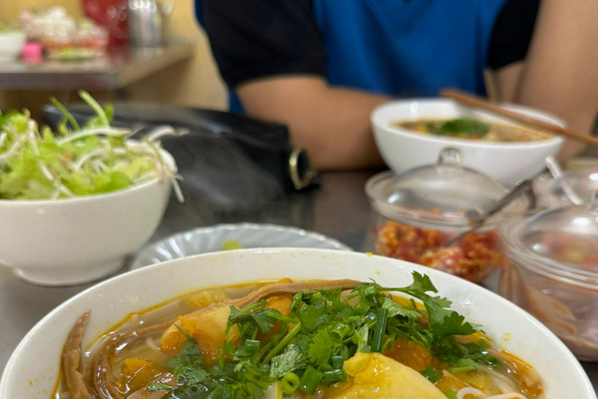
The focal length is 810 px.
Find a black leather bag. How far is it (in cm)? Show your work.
Pixel: (217, 150)
Opposite edges: (47, 106), (318, 183)
Size in the image = √((318 − 47)² + (183 − 106)²) = 282 px
Actual size ≈ 24.5 cm
Depth = focal length × actual size / size in the image = 810 × 24.5 / 282 = 70.4 cm
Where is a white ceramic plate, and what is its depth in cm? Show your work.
Pixel: (234, 234)
Opposite edges: (141, 251), (350, 248)
Size in the image = √((350 − 141)² + (251 − 248)²) = 209 px
Actual size ≈ 15.1 cm
Depth = focal length × actual size / size in the image = 810 × 15.1 / 209 = 58.5 cm
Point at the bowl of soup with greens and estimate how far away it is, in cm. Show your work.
Pixel: (462, 133)
Opposite edges: (373, 127), (558, 149)
Size in the image = √((558 − 373)² + (149 − 127)²) = 186 px
Actual size ≈ 17.0 cm
Depth = focal length × actual size / size in the image = 810 × 17.0 / 186 = 74.0 cm
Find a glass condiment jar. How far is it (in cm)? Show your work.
Pixel: (440, 217)
Opposite edges: (367, 193), (496, 231)
Size in the image = √((496 − 367)² + (231 − 193)²) = 134 px
Actual size ≈ 9.3 cm
Depth = focal length × actual size / size in the image = 810 × 9.3 / 134 = 56.2 cm
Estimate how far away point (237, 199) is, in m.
0.682
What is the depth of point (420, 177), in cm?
58.9
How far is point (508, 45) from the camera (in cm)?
97.2
